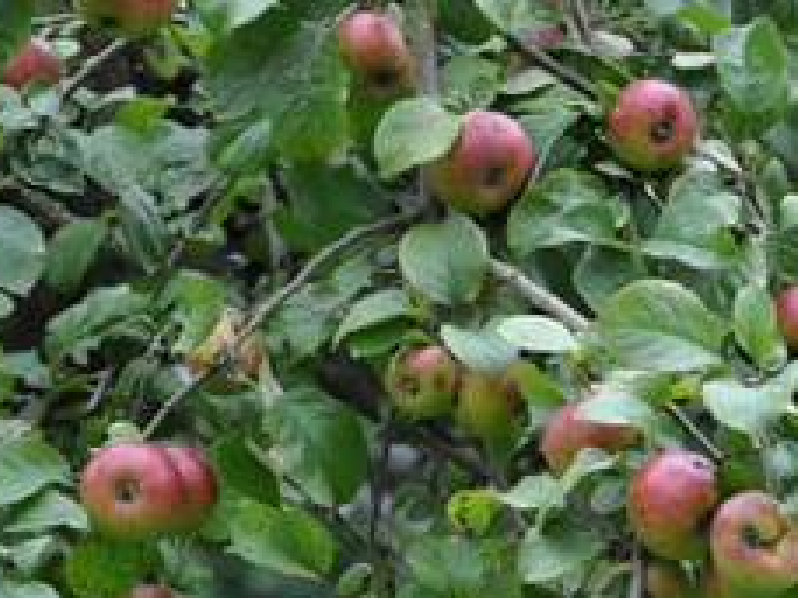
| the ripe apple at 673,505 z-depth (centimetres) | 239.3 |
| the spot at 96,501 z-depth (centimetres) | 259.0 |
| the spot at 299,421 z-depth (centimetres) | 270.0 |
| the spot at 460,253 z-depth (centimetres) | 260.8 |
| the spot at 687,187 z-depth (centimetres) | 263.3 |
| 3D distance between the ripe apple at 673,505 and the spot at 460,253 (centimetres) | 30.1 |
